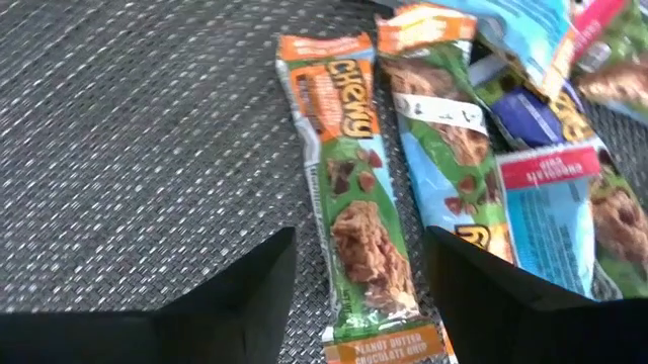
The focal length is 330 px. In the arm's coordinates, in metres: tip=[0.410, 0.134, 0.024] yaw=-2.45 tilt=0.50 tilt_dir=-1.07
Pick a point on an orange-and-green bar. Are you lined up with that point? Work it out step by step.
Orange-and-green bar: pixel (353, 218)
Going straight down, the gripper lands at: (355, 237)
Offset right in the picture: about -0.001 m
Offset up in the picture: about 0.007 m
Picture right, in the arm's axes = (cos(yaw), sin(yaw)) = (cos(-2.45), sin(-2.45)) = (-0.770, -0.638)
Picture up, in the arm's axes = (-sin(yaw), cos(yaw)) = (0.638, -0.770)
Move = offset right * picture right + offset up * picture up = -0.001 * (-0.770, -0.638) + 0.007 * (0.638, -0.770) = (0.005, -0.005) m
New position = tip + move = (0.410, 0.134) + (0.005, -0.005) = (0.415, 0.129) m
Length of the move = sqrt(0.005^2 + (-0.005)^2) = 0.007 m
Lined up (within 0.02 m)? 0.007 < 0.02, so yes
